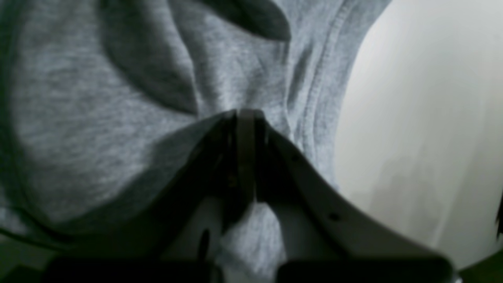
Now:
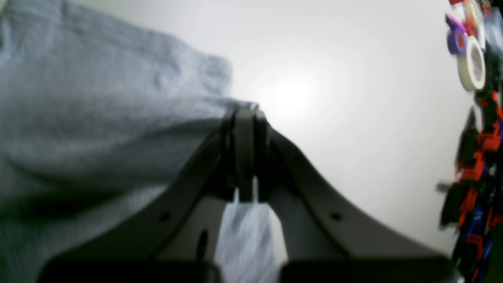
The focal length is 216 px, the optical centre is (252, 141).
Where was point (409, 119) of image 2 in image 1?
out of view
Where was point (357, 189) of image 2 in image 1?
[485, 44]
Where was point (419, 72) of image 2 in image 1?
out of view
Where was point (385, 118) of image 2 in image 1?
out of view
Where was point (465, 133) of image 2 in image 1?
out of view
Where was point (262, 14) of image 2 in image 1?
out of view
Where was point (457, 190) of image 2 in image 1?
out of view
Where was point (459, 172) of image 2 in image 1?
out of view
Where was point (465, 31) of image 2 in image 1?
out of view
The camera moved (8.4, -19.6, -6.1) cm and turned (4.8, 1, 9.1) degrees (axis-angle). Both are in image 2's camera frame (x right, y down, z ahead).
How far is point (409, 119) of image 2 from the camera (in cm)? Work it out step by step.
Same point in image 1: out of view, so can't triangulate
Depth by eye ≈ 36.8 cm
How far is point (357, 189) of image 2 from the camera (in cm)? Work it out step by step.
Same point in image 1: (485, 44)
Lens distortion: too large to triangulate
Depth by eye ≈ 30.9 cm
